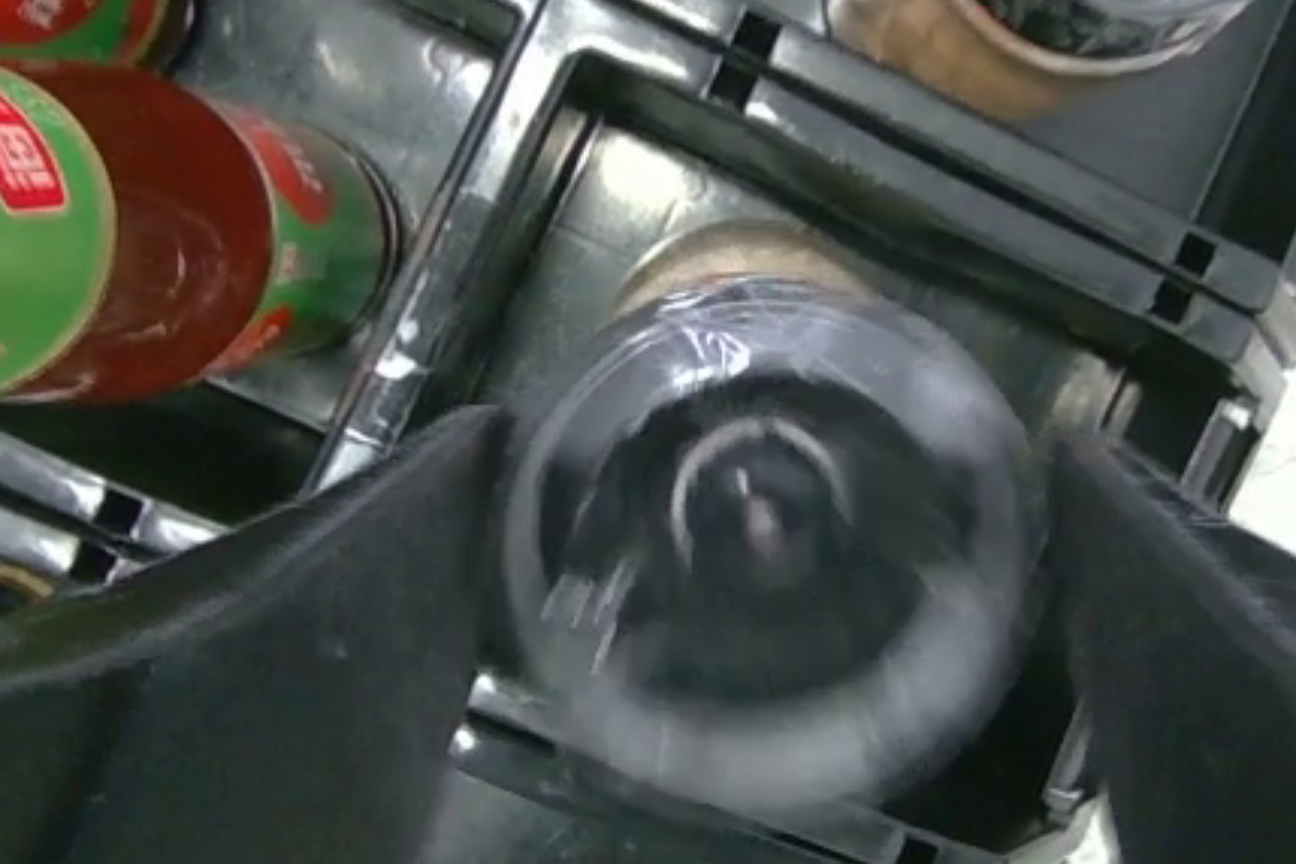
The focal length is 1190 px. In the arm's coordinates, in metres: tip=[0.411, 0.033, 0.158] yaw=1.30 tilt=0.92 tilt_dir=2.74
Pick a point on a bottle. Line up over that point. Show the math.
Bottle: at (89, 234)
Spot straight below the gripper: (779, 444)
Gap right in the picture ≈ -0.084 m
Gap up in the picture ≈ 0.025 m
Picture right, in the arm's axes = (cos(yaw), sin(yaw)) = (cos(1.30), sin(1.30)) = (0.267, 0.964)
Picture up, in the arm's axes = (-sin(yaw), cos(yaw)) = (-0.964, 0.267)
Move = gap right × picture right + gap up × picture up = -0.084 × (0.267, 0.964) + 0.025 × (-0.964, 0.267) = (-0.047, -0.074) m
New position = tip + move = (0.411, 0.033) + (-0.047, -0.074) = (0.364, -0.041) m
Length of the move = √((-0.047)² + (-0.074)²) = 0.088 m
Lined up before the move (within 0.02 m)? 0.088 ≥ 0.02, so no
